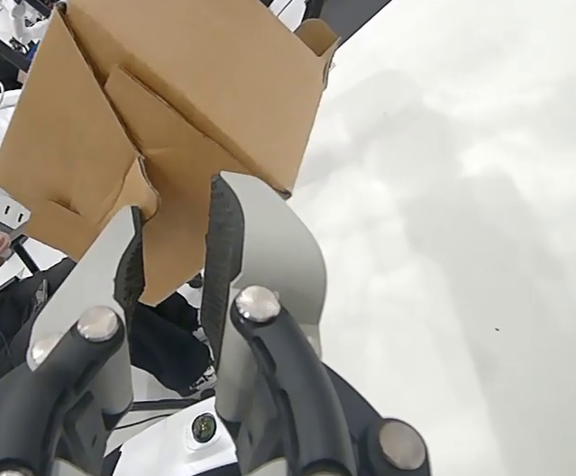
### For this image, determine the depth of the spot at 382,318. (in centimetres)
about 35.6 centimetres

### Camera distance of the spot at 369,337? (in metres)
about 0.355 metres

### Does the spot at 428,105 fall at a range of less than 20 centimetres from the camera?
nope

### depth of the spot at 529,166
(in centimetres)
about 34.2 centimetres

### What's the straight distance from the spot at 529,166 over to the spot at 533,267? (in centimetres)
about 7.7 centimetres

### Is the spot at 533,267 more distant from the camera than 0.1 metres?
yep

